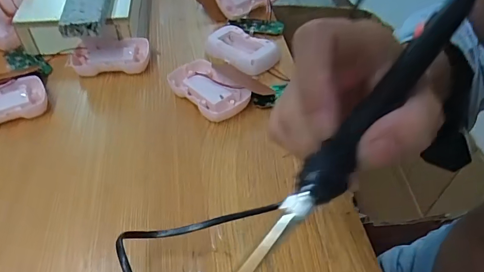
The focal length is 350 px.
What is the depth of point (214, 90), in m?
0.363
